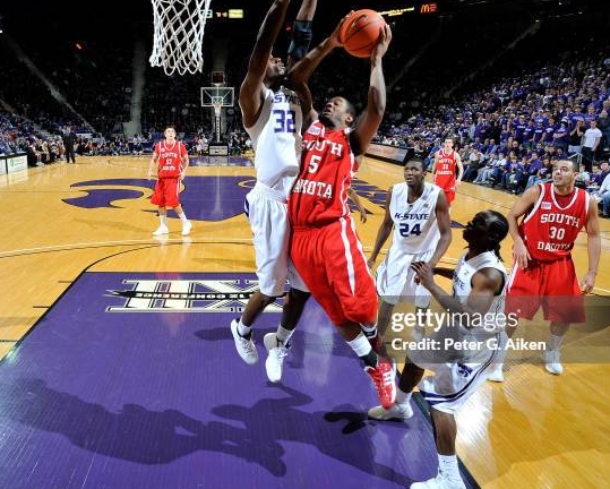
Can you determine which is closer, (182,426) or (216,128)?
(182,426)

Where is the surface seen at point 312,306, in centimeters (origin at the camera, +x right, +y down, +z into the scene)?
(8, 64, 572)

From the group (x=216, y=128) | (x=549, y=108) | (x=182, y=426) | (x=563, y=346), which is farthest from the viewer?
(x=216, y=128)

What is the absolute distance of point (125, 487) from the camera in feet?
9.10

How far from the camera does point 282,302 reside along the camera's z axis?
18.6 feet

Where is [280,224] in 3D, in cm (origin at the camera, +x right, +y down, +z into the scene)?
(-15, -12, 333)

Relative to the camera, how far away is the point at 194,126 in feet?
104

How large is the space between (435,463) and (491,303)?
3.38ft

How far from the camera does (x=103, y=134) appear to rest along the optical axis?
29.7 meters

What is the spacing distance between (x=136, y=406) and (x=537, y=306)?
2973 mm

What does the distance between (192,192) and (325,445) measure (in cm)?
1105

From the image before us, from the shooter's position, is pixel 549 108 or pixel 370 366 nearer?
pixel 370 366

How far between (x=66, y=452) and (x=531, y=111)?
1867 centimetres

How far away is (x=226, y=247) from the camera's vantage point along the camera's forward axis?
8.06 meters

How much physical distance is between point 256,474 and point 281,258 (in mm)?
1221

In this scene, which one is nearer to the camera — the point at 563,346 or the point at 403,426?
the point at 403,426

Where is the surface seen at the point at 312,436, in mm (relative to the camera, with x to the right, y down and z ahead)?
(48, 1140, 3276)

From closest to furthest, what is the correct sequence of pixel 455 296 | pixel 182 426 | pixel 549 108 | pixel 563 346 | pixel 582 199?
pixel 455 296, pixel 182 426, pixel 582 199, pixel 563 346, pixel 549 108

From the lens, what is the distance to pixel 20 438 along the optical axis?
3.18 meters

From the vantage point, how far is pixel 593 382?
4207 millimetres

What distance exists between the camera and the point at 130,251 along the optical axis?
761 cm

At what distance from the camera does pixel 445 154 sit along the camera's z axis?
29.1ft

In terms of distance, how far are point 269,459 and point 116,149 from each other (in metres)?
25.9
